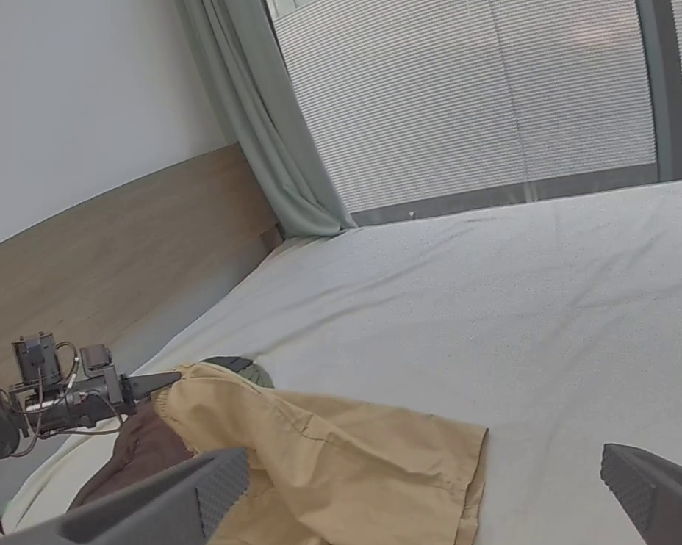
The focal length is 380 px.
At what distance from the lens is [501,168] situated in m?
1.308

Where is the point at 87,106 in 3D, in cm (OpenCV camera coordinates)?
(-85.4, -52.5, 111.0)

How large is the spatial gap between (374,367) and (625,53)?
1.293 m

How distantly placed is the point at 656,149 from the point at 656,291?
0.831 metres

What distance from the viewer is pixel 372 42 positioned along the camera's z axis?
1294 mm

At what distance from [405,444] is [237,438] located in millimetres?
222

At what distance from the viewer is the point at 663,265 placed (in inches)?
23.87

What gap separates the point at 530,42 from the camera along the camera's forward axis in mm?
1066

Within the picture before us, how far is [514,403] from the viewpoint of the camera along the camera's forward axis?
0.502m

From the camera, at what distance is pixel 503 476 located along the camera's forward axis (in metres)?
0.409

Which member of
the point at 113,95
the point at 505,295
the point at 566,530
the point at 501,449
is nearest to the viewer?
the point at 566,530

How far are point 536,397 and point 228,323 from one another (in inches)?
34.75

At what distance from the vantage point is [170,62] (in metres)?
1.403

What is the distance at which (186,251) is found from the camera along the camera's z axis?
133.5 centimetres

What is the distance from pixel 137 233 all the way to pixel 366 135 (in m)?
0.905

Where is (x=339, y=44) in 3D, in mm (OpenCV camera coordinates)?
(-36, -875, 1346)

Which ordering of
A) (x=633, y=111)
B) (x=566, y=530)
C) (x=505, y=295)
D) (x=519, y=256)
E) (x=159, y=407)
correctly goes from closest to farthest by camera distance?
(x=566, y=530), (x=159, y=407), (x=505, y=295), (x=519, y=256), (x=633, y=111)

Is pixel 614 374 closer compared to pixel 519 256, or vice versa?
pixel 614 374

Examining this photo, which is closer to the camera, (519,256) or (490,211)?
(519,256)

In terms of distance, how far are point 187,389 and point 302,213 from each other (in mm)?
1147

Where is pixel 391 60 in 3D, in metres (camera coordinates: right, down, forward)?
(0.163, -0.788, 1.296)

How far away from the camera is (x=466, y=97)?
1.247m
